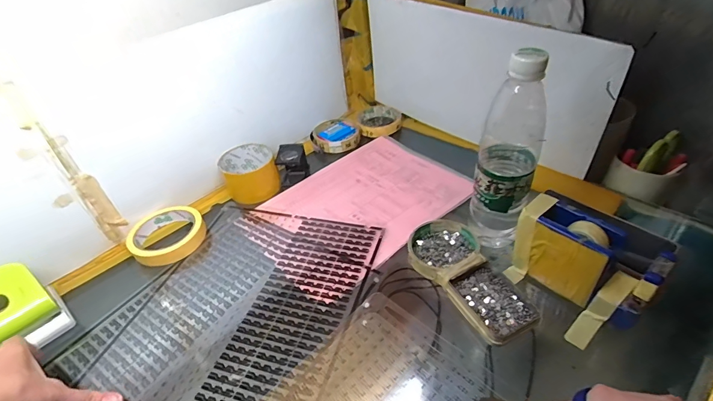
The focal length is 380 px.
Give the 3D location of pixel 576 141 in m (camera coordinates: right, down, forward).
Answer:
(0.285, -0.076, 0.487)

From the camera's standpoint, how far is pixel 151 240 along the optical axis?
516 mm

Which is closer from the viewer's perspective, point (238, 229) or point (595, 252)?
point (595, 252)

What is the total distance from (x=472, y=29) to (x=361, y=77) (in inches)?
10.20

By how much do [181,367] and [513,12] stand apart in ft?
1.941

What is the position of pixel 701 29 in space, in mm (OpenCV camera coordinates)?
(369, -182, 402)

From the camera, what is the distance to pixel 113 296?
499 mm

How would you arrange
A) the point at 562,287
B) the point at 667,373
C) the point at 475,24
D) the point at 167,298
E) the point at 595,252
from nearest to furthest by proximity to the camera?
1. the point at 595,252
2. the point at 562,287
3. the point at 167,298
4. the point at 475,24
5. the point at 667,373

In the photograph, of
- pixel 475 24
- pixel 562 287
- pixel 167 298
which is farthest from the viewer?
pixel 475 24

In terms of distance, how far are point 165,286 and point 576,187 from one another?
542mm

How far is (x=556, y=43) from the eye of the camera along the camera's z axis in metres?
0.445

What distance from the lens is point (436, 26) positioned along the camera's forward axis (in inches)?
21.57

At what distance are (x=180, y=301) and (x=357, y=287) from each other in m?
0.202

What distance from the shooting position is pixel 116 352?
39.1 centimetres

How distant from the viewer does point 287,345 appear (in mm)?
379

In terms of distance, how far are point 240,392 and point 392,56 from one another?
54.1 centimetres

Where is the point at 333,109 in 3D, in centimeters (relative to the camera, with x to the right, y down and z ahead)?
(-4.3, -16.7, 71.5)

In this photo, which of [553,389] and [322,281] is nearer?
[322,281]

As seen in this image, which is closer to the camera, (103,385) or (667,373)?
(103,385)

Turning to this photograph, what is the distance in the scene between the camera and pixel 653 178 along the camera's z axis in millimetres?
476

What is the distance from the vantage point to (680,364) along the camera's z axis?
1.756 ft

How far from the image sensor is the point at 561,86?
46.3 centimetres

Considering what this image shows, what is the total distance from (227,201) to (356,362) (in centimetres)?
32.5
